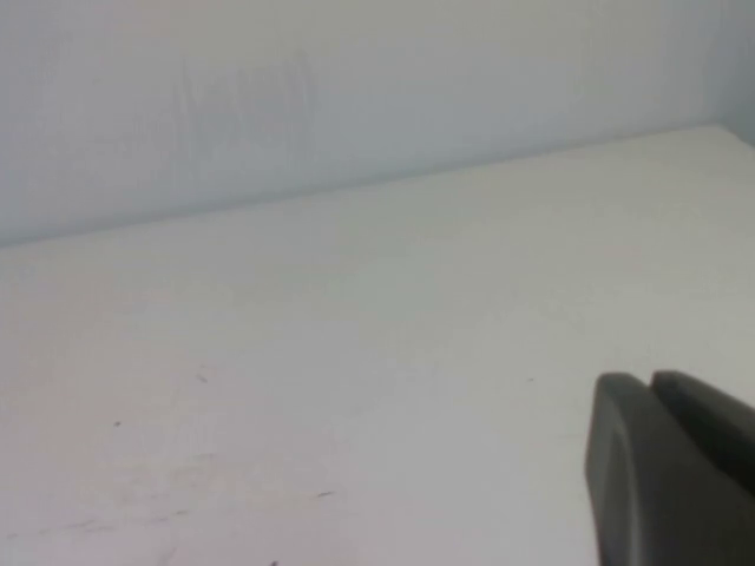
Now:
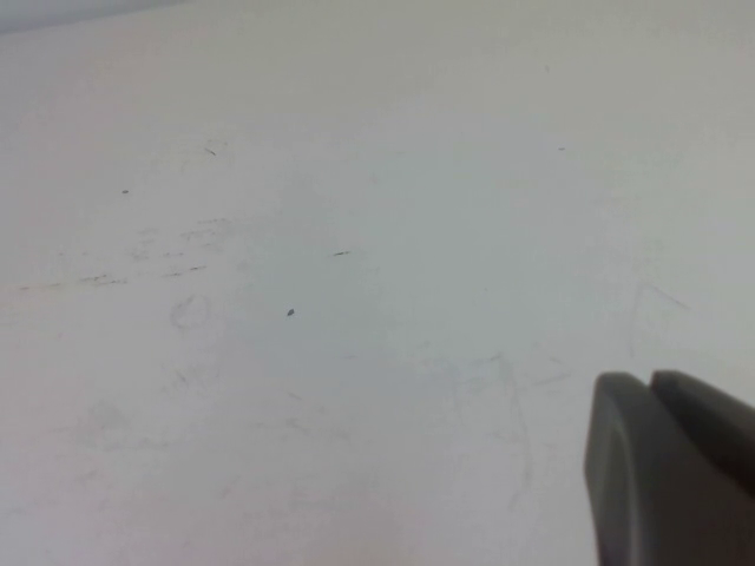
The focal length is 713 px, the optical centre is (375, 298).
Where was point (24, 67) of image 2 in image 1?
[24, 285]
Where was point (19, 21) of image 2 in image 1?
[21, 239]
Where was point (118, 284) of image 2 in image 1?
[105, 530]
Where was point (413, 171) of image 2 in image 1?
[391, 404]
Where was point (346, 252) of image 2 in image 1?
[328, 495]
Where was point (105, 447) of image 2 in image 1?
out of view
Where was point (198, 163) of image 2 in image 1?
[188, 392]
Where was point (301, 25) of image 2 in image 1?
[287, 246]
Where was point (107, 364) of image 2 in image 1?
out of view
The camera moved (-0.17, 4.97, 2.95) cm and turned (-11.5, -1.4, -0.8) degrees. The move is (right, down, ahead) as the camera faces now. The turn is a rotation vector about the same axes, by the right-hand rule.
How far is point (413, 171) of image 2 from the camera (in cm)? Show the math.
Match in image 1: (391, 404)
Lens distortion: small
With the camera's turn undone = (391, 404) rotated by (11.5, 1.4, 0.8) degrees = (408, 260)
Parallax in y = 260 - 171 = 89 px
Pixels from centre = 260 - 298 = -38 px
Depth = (focal length * move down - pixels from centre * move ahead) / parallax = (713 * 4.97 - (-38) * 2.95) / 89 = (3543.61 - (-112.1)) / 89 = 3655.71 / 89 = 41.1 cm
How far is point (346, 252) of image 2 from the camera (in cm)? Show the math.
Match in image 1: (328, 495)
Lens distortion: small
With the camera's turn undone = (328, 495) rotated by (11.5, 1.4, 0.8) degrees = (345, 346)
Parallax in y = 346 - 252 = 94 px
Pixels from centre = 346 - 298 = 48 px
Depth = (focal length * move down - pixels from centre * move ahead) / parallax = (713 * 4.97 - 48 * 2.95) / 94 = (3543.61 - 141.6) / 94 = 3402.01 / 94 = 36.2 cm
